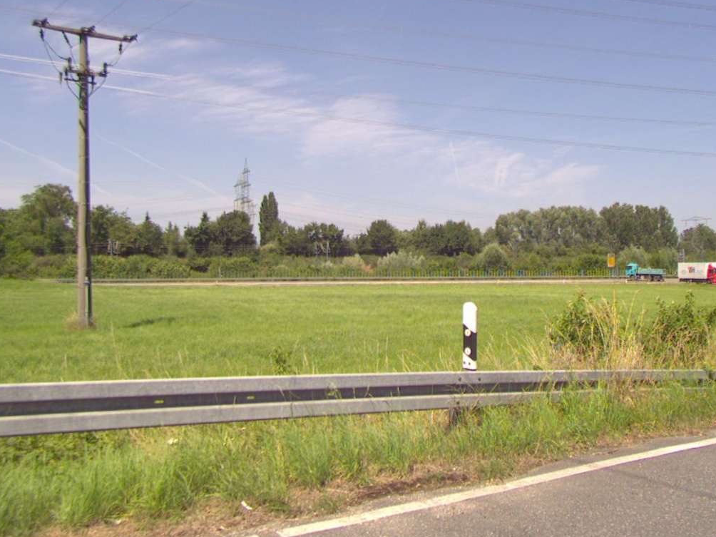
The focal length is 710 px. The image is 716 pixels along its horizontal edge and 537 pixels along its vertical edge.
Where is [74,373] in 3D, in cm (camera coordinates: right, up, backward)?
(-735, -262, -1837)

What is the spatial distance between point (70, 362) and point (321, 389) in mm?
7690

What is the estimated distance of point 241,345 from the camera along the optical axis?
2510 centimetres

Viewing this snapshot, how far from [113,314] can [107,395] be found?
28679 mm

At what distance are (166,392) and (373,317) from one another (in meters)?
22.9

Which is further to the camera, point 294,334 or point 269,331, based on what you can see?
point 269,331

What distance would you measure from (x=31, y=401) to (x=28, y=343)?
13326 mm

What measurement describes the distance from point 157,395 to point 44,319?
86.7 feet

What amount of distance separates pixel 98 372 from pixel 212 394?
4.53m

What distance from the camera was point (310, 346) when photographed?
24.5 meters

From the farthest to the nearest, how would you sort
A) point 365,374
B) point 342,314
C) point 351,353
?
point 342,314 > point 351,353 > point 365,374

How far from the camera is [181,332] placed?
30911 mm

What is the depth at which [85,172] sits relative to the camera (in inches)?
1301

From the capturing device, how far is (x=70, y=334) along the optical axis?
3087 cm

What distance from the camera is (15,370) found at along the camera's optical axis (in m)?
19.1

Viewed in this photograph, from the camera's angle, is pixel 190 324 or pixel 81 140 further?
pixel 190 324

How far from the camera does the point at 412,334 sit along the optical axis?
29143 millimetres

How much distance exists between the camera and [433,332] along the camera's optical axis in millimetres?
29020

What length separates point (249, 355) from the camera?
21.8 meters

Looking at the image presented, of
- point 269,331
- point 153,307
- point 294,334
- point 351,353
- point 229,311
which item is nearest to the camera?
point 351,353

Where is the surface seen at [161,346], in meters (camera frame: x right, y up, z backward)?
(-6.67, -2.55, -23.98)

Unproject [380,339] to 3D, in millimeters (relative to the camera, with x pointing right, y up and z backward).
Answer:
(841, -2626, -27225)

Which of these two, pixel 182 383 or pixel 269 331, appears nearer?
pixel 182 383
